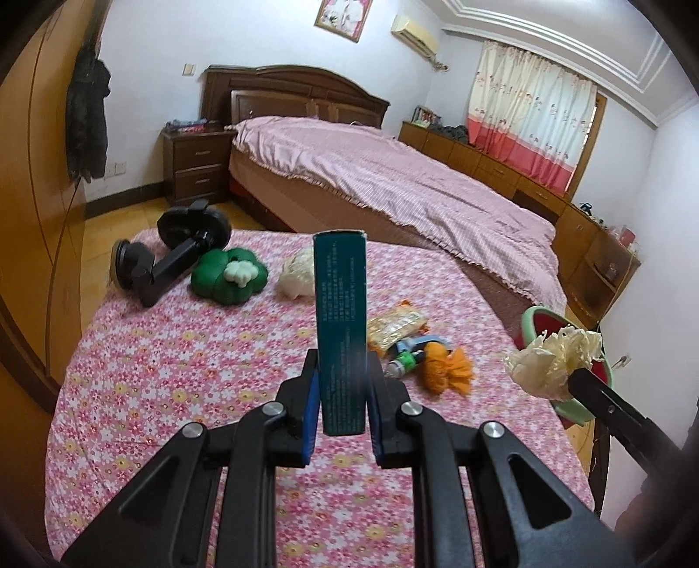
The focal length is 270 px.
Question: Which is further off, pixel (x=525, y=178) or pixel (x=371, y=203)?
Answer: pixel (x=525, y=178)

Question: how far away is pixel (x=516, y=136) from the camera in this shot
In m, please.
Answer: 2.35 meters

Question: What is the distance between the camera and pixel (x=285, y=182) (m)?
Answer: 1.20 meters

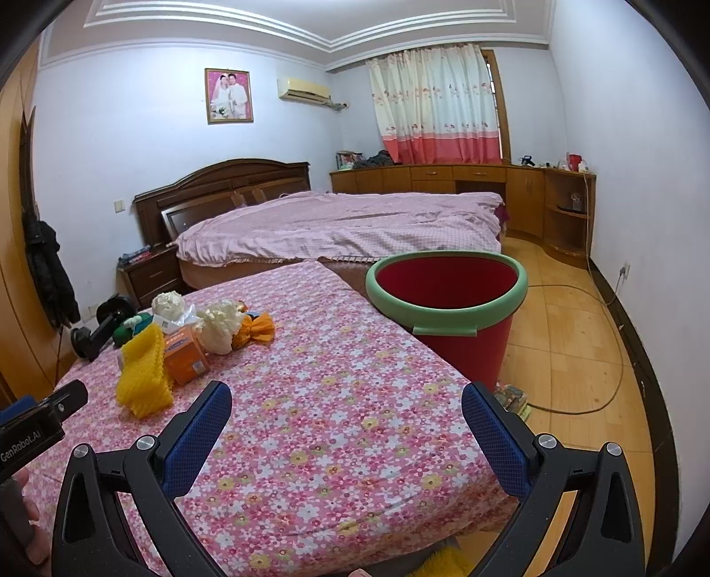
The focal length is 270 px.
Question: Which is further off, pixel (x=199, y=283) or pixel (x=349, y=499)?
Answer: pixel (x=199, y=283)

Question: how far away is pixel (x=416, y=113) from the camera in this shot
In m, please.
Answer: 2.72 meters

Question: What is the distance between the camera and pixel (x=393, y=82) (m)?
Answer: 2.63 meters

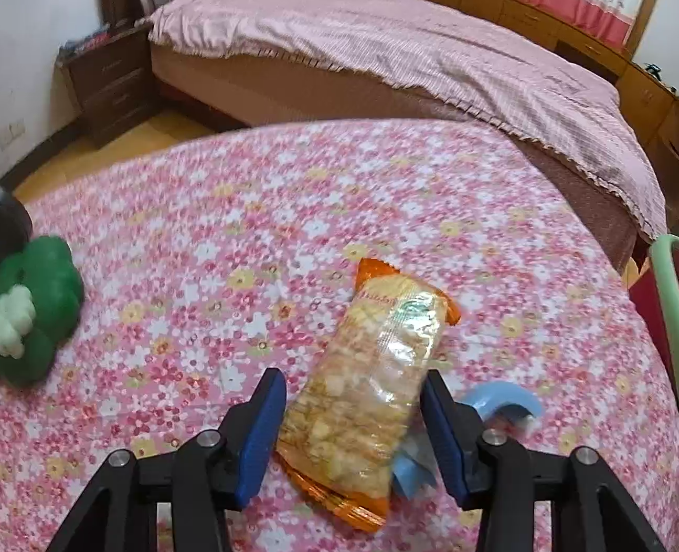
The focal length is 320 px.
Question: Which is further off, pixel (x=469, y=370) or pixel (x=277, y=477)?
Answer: pixel (x=469, y=370)

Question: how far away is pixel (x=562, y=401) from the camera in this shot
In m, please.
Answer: 0.12 meters

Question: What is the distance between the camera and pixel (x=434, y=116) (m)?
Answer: 0.59 meters

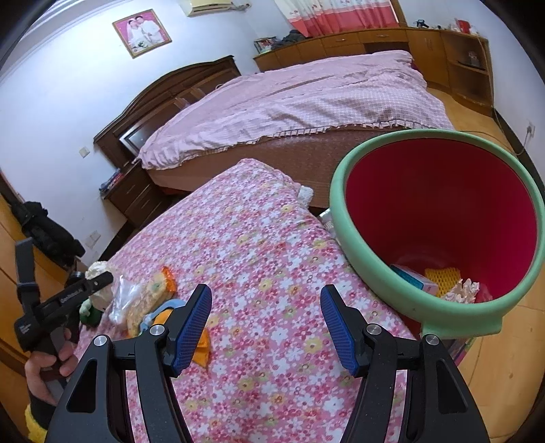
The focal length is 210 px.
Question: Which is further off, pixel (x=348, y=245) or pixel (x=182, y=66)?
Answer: pixel (x=182, y=66)

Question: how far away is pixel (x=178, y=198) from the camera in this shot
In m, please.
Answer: 1.65 meters

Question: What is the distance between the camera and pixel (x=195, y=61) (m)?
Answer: 1.82 meters

